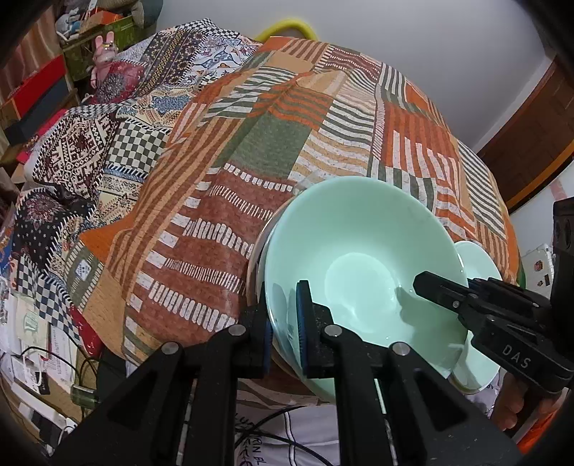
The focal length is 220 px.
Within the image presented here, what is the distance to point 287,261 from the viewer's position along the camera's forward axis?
126mm

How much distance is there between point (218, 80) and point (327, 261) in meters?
0.528

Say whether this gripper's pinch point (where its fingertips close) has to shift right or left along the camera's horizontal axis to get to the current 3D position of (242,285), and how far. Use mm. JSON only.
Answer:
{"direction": "left", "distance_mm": 34}

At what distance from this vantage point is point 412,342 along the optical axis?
0.423 feet

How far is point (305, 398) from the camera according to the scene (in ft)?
0.440

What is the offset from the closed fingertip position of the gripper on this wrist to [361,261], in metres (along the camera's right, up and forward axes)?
(0.056, 0.012, 0.028)

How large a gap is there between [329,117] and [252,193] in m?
0.186

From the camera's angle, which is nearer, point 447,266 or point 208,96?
point 447,266

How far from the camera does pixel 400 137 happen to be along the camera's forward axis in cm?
31.8

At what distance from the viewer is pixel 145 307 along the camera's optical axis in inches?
6.30

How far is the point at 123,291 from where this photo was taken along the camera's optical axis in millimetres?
172

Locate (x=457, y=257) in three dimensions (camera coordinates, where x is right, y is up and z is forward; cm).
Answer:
(12.9, -2.0, 13.1)

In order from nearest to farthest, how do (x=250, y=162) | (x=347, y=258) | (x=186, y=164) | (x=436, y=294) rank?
(x=436, y=294) < (x=347, y=258) < (x=250, y=162) < (x=186, y=164)

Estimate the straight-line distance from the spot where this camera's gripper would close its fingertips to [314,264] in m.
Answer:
0.027

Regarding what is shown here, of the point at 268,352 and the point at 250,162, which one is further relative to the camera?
the point at 250,162

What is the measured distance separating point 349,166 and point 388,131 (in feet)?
0.479

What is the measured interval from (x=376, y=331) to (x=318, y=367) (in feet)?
0.326

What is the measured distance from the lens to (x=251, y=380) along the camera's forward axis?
0.452 ft

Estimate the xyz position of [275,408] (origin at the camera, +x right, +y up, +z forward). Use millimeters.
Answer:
(-10, -151, 142)

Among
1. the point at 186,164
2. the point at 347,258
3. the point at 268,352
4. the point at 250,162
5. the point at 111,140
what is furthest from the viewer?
the point at 111,140

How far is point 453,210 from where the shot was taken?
0.233 metres

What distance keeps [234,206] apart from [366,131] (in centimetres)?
23.3

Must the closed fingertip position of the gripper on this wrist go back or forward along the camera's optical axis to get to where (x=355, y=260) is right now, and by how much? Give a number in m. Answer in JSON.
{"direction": "forward", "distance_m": 0.028}

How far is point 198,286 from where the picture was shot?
0.164 meters

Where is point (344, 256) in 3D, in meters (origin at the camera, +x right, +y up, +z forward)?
(0.042, -0.018, 0.157)

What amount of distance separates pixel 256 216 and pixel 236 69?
0.549 meters

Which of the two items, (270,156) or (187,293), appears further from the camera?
(270,156)
